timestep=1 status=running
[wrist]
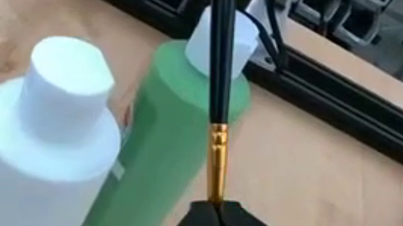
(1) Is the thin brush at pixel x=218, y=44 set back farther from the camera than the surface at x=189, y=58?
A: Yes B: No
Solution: B
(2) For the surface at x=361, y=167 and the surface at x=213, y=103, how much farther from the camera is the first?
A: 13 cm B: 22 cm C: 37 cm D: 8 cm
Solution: C
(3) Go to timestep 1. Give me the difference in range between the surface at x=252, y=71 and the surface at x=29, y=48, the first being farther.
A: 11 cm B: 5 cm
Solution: A
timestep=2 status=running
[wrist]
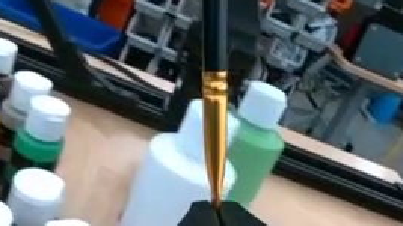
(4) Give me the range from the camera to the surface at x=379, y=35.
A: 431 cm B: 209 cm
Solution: B
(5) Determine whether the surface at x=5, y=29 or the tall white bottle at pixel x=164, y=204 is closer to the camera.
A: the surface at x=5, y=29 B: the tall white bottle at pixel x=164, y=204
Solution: B
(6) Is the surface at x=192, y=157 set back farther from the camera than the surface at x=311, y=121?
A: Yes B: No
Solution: B
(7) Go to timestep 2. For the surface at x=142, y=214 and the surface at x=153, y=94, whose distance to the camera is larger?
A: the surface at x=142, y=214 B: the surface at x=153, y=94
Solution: B
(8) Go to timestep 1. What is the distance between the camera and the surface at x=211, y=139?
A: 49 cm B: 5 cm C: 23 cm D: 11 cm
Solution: D
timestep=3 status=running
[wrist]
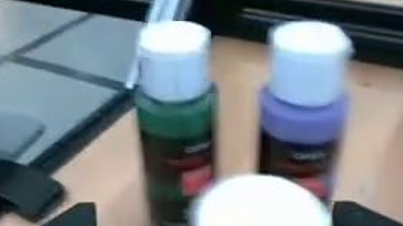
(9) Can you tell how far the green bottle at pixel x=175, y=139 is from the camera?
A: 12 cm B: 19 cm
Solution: B
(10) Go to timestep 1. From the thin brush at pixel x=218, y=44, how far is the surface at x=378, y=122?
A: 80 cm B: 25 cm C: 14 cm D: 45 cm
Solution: D
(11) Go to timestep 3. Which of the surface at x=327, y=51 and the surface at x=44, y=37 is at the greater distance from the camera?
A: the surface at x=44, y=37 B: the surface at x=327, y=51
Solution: A
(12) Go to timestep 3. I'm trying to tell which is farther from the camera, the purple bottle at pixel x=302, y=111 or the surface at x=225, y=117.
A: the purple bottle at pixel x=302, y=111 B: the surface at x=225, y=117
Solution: B
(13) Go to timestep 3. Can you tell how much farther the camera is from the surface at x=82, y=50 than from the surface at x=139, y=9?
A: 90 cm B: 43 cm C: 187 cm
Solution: C
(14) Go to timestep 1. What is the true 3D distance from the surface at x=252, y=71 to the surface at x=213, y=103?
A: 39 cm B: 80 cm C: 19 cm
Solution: A
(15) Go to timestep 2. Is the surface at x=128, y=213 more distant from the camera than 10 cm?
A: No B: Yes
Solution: B
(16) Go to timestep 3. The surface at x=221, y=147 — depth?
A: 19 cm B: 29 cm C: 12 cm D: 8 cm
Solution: B
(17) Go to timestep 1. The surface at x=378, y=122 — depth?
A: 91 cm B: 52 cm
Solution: B
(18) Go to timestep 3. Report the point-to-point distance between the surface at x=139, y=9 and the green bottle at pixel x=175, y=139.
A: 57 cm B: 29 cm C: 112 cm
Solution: B
